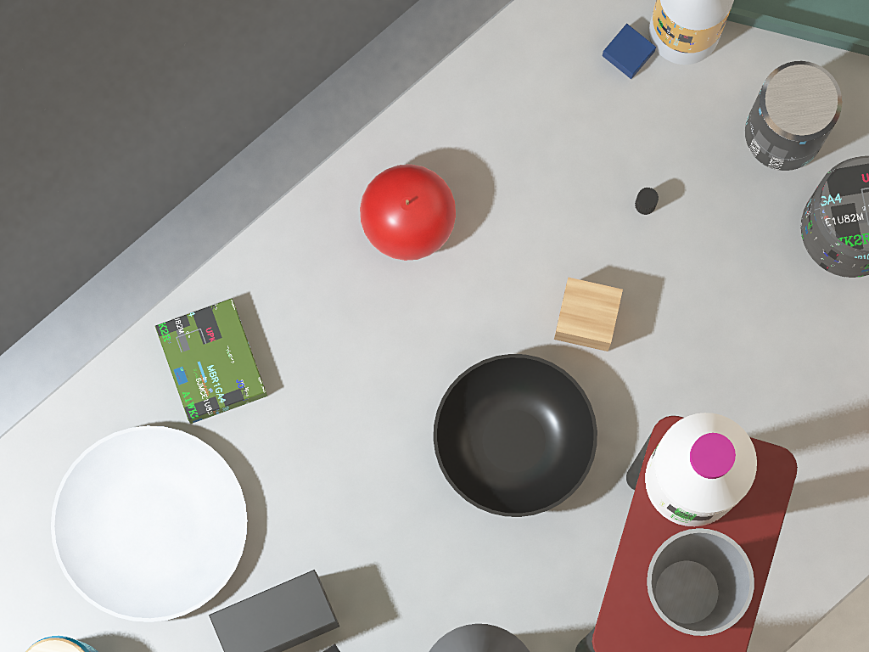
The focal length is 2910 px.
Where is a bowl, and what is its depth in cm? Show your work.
Position in the image: (148, 524)
Edge pixels: (79, 593), (218, 454)
Size in the image = sqrt((218 - 79)^2 + (593 - 454)^2) = 197 px
Physical size: about 15.8 cm
Distance from the camera = focal length * physical size / size in the image = 2910 * 15.8 / 197 = 233.4 cm
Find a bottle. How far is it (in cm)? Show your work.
Position in the image: (700, 469)
Edge pixels: (665, 435), (735, 504)
Size in the image = sqrt((735 - 665)^2 + (504 - 435)^2) = 98 px
Physical size: about 6.7 cm
Distance from the camera = focal length * physical size / size in the image = 2910 * 6.7 / 98 = 198.9 cm
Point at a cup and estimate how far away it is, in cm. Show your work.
Position in the image: (700, 581)
Edge pixels: (662, 544), (737, 619)
Size in the image = sqrt((737 - 662)^2 + (619 - 544)^2) = 106 px
Physical size: about 7.3 cm
Distance from the camera = focal length * physical size / size in the image = 2910 * 7.3 / 106 = 200.4 cm
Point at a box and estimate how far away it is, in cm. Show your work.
Position in the image: (210, 361)
Edge pixels: (193, 312), (228, 409)
Size in the image = sqrt((228 - 193)^2 + (409 - 312)^2) = 103 px
Physical size: about 8.5 cm
Distance from the camera = focal length * physical size / size in the image = 2910 * 8.5 / 103 = 240.1 cm
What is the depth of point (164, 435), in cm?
237.7
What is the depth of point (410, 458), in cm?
240.0
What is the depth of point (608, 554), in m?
2.387
